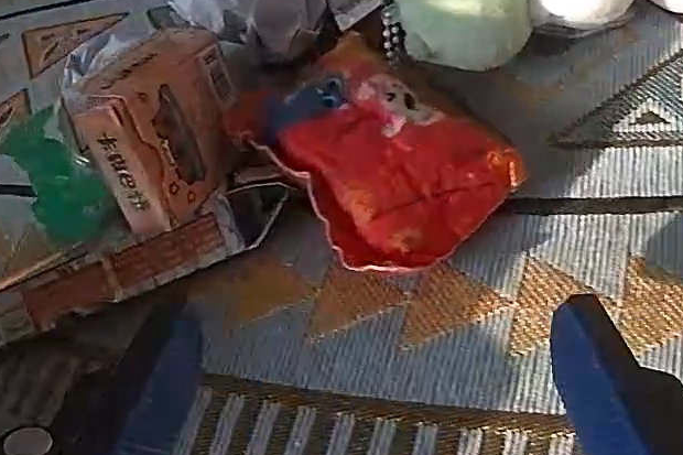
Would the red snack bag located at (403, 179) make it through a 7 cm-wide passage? yes
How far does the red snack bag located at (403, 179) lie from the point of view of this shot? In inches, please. ~6.7 in
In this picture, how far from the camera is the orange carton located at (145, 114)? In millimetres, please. ~174 mm
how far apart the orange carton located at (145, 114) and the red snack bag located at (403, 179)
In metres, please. ~0.070 m
